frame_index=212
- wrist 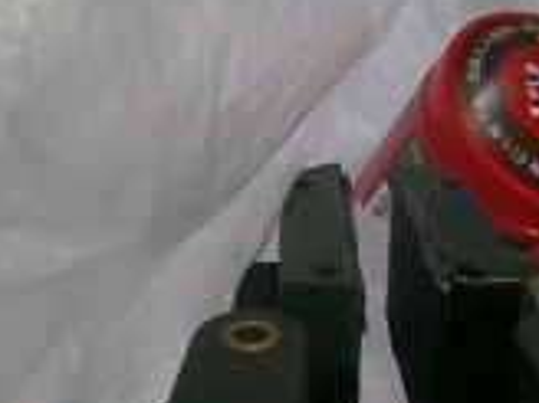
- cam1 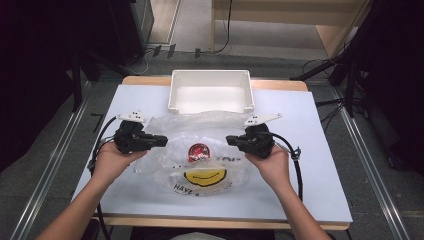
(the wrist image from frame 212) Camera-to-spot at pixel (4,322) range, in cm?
Maybe 19.4 centimeters.
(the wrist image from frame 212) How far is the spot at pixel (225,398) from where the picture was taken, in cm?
Maybe 6.5 centimeters.
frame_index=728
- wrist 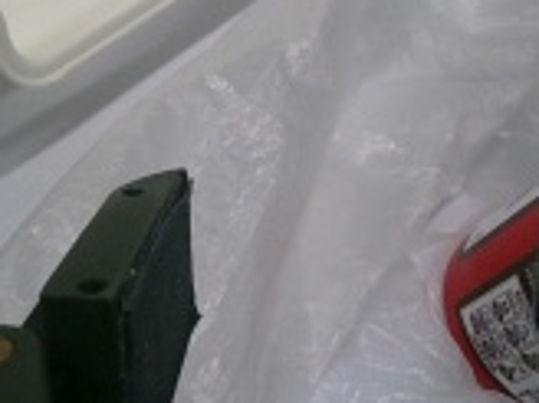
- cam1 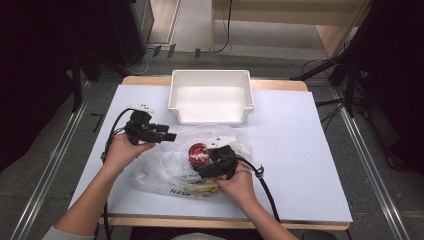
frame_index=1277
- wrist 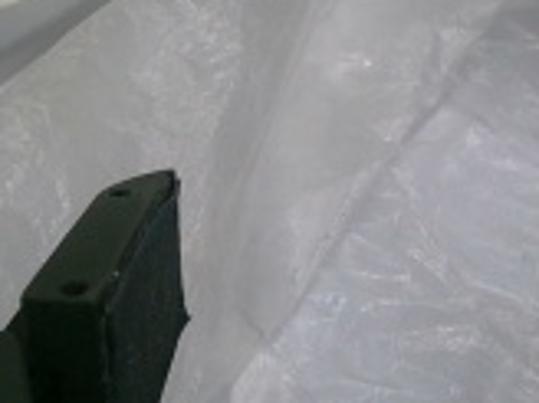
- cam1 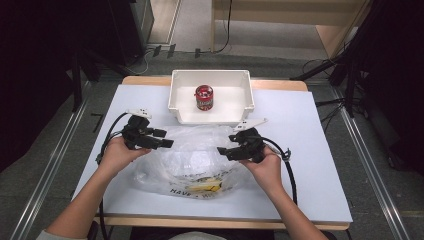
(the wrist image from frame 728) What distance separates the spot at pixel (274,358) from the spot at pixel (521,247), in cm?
About 6.8 centimeters, straight-line.
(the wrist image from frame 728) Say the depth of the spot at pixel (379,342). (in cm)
19.1 centimeters, roughly.
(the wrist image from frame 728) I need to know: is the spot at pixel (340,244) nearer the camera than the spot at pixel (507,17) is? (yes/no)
yes
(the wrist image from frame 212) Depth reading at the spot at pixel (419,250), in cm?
I'd say 8.8 centimeters.
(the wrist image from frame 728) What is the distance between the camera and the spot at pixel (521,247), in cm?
Depth: 17.6 centimeters.
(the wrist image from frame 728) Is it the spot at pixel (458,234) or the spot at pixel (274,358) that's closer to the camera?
The spot at pixel (274,358) is the nearer one.
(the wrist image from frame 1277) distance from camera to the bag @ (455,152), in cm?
About 21.9 centimeters.
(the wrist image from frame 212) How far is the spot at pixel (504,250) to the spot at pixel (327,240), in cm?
Looks like 2.1 centimeters.
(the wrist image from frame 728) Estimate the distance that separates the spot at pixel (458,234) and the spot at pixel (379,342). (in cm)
It comes to 4.8 centimeters.
